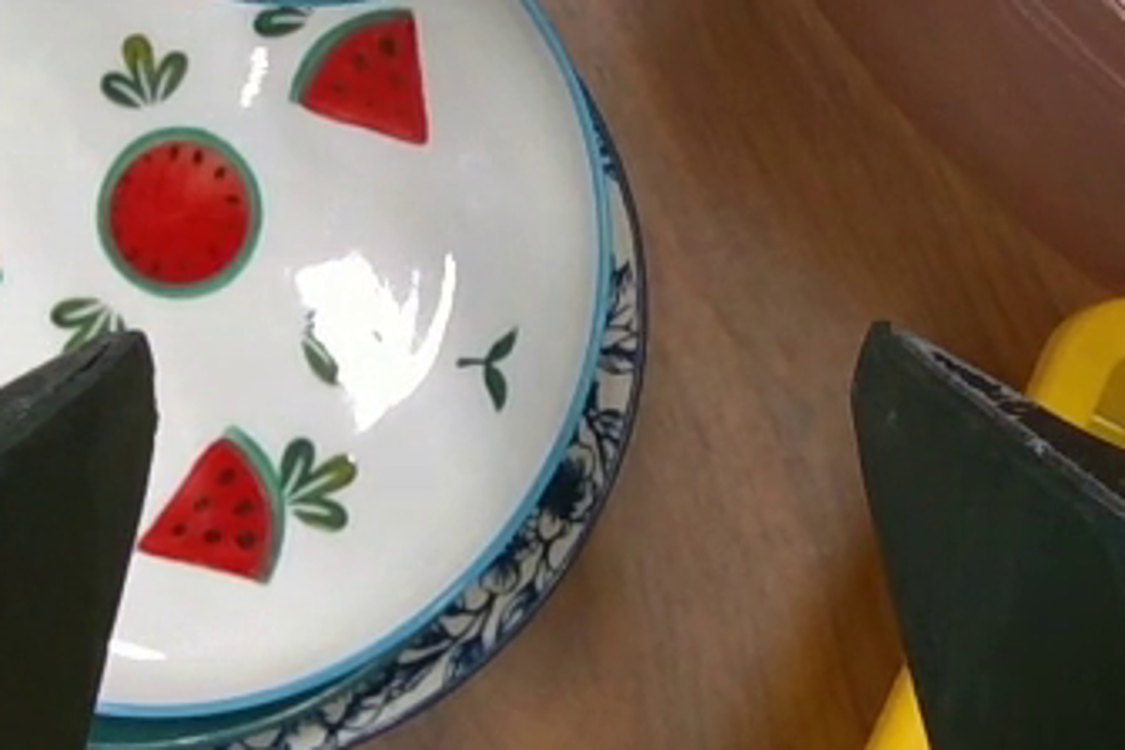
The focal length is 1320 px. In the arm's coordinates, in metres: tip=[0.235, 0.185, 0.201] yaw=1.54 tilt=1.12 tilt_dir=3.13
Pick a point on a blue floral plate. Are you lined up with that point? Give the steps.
Blue floral plate: at (621, 333)
Where the gripper would land, going straight down: (521, 441)
Gap right in the picture ≈ 0.024 m
Gap up in the picture ≈ 0.027 m
Picture right, in the arm's axes = (cos(yaw), sin(yaw)) = (cos(1.54), sin(1.54)) = (0.031, 1.000)
Picture up, in the arm's axes = (-sin(yaw), cos(yaw)) = (-1.000, 0.031)
Move = gap right · picture right + gap up · picture up = 0.024 · (0.031, 1.000) + 0.027 · (-1.000, 0.031) = (-0.026, 0.025) m
New position = tip + move = (0.235, 0.185) + (-0.026, 0.025) = (0.209, 0.210) m
Length of the move = √((-0.026)² + 0.025²) = 0.036 m
Lined up (within 0.02 m)? 0.036 ≥ 0.02, so no
